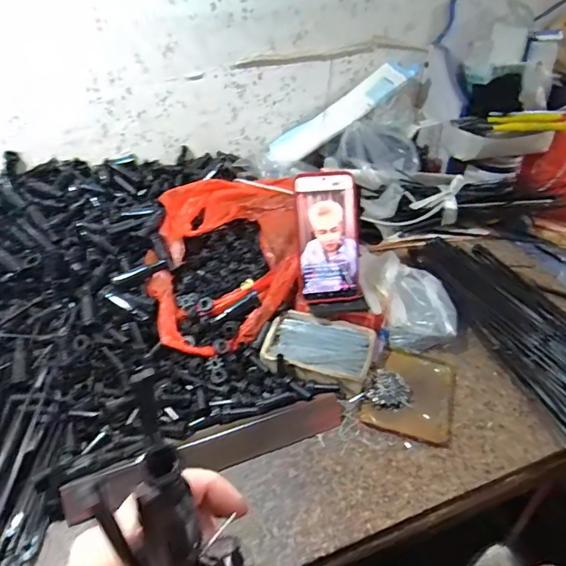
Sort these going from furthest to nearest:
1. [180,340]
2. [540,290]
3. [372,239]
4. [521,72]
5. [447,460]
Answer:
[521,72] → [372,239] → [540,290] → [180,340] → [447,460]

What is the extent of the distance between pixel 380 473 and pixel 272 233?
1.058ft

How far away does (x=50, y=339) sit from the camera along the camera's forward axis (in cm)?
57.0

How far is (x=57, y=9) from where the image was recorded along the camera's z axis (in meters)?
0.652

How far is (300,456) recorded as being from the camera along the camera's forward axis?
1.707ft

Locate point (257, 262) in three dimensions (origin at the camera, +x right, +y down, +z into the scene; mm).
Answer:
(-34, -29, 636)

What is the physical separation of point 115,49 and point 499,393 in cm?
74.0

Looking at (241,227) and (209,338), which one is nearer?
(209,338)

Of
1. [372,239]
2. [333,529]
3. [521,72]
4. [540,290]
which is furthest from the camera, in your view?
[521,72]

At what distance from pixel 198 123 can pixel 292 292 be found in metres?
0.415

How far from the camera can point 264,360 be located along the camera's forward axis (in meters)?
0.574

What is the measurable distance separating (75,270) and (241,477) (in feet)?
1.139

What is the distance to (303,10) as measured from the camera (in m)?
0.785

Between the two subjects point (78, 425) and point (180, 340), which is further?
point (180, 340)

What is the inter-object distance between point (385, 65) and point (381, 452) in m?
0.719

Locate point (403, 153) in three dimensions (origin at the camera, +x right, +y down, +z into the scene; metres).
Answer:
(0.226, -0.242, 0.855)

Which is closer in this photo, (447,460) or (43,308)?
(447,460)

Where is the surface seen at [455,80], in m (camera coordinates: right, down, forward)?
(0.346, -0.405, 0.903)

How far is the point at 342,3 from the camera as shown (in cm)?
81.0

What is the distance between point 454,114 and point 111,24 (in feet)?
2.075

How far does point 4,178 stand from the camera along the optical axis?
76.9 cm

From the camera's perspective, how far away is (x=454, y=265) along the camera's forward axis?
0.708 meters

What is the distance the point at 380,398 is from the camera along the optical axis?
1.829ft
